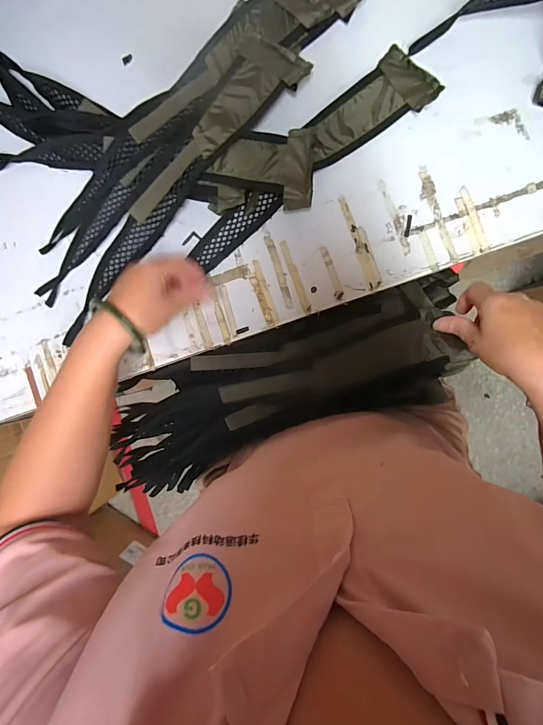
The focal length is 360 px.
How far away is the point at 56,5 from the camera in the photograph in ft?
1.674

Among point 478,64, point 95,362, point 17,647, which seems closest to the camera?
point 17,647

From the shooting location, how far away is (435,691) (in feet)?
0.517

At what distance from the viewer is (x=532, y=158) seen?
428mm

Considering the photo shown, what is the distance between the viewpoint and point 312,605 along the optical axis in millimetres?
188

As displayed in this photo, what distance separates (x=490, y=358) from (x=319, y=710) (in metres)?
0.321

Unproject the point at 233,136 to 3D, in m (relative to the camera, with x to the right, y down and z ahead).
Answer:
(-0.047, -0.279, 0.448)

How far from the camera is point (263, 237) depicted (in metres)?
0.482

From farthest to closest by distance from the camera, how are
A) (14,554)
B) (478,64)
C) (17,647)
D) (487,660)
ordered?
(478,64)
(14,554)
(17,647)
(487,660)

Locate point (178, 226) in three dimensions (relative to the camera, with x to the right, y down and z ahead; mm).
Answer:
(-128, -186, 496)

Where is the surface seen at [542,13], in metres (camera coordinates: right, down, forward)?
(0.315, -0.406, 0.422)

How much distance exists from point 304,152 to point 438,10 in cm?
22.2

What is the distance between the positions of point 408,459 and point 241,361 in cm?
26.8

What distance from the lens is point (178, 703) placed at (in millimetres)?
183

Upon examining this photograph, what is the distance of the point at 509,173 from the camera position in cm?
43.6

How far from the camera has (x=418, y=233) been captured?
45.3 cm

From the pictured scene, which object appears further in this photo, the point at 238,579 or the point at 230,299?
the point at 230,299

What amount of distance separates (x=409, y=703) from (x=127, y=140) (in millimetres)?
588

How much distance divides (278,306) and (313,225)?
114 millimetres

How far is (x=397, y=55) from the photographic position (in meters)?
0.442

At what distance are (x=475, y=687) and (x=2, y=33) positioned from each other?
2.795ft

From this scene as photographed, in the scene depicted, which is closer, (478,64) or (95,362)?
(95,362)

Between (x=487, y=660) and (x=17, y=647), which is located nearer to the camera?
(x=487, y=660)
